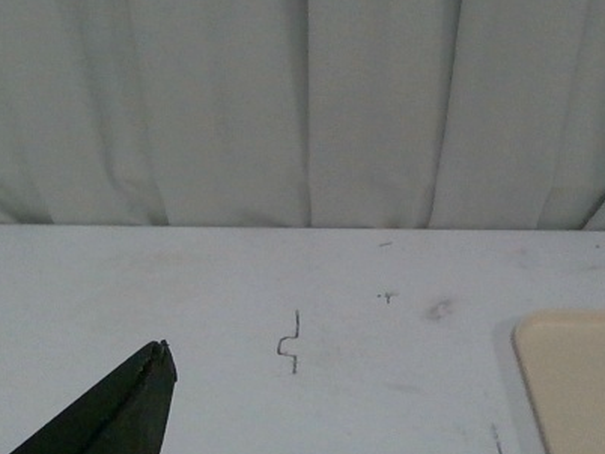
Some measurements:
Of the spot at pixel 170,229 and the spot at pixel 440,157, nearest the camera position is the spot at pixel 440,157.
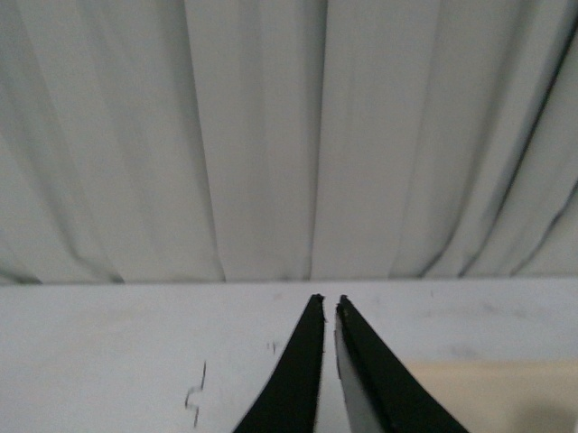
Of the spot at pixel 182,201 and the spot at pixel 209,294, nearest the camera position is the spot at pixel 182,201.
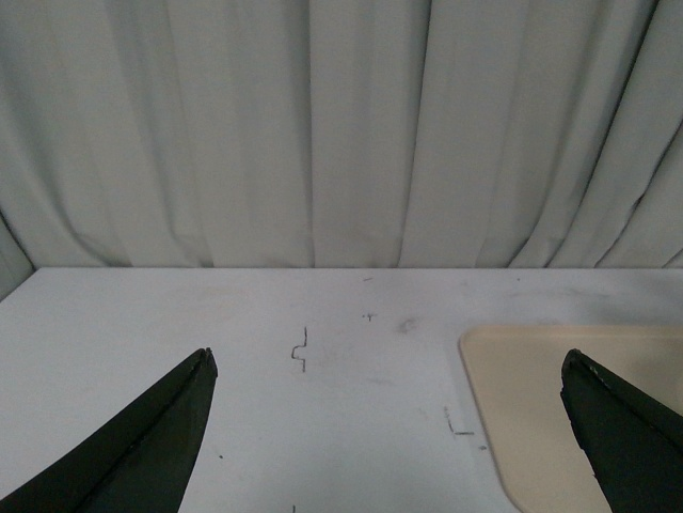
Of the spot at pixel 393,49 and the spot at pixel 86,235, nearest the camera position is the spot at pixel 393,49.
